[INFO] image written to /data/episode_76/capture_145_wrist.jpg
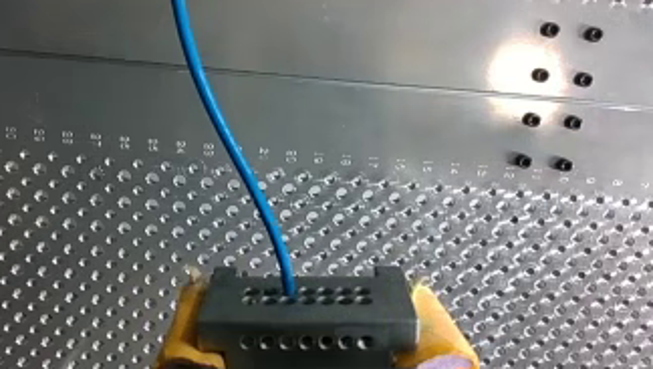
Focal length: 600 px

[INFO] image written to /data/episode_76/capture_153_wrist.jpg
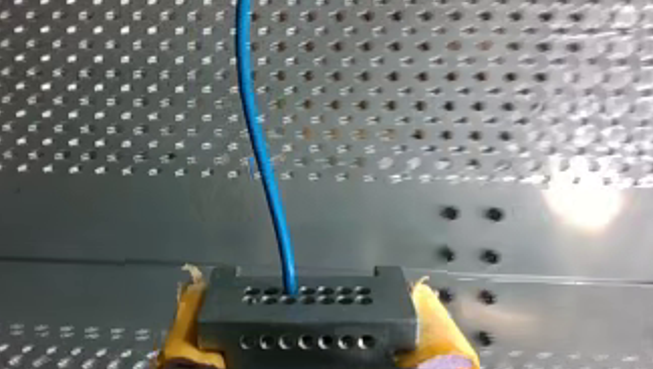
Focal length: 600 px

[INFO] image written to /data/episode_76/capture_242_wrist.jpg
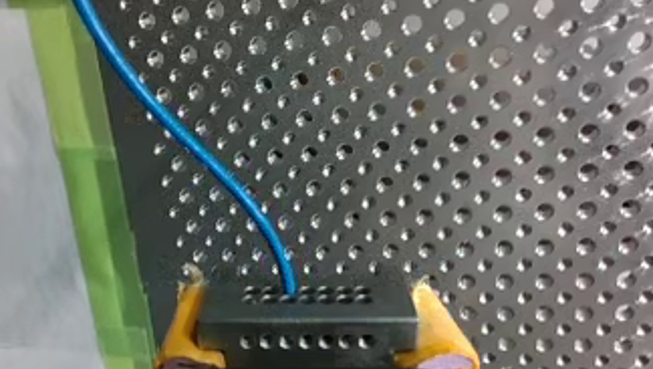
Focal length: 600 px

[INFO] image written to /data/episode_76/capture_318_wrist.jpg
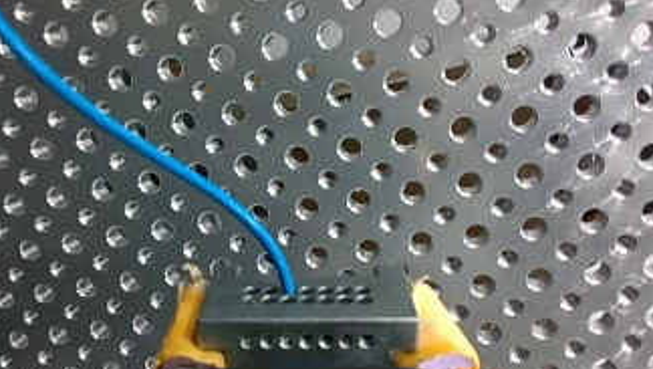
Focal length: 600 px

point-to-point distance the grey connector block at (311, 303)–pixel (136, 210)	14.9 cm
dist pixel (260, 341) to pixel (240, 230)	12.9 cm
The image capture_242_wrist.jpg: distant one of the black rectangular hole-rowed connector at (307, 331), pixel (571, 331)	pixel (571, 331)
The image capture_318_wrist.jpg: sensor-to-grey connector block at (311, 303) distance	11.5 cm
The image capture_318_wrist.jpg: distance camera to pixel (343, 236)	23.2 cm
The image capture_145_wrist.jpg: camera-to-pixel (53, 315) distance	46.1 cm
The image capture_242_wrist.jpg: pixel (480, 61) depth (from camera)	30.3 cm
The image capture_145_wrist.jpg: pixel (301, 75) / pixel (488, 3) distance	13.4 cm
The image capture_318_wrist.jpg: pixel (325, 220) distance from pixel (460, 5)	8.9 cm
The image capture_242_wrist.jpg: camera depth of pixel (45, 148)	37.3 cm
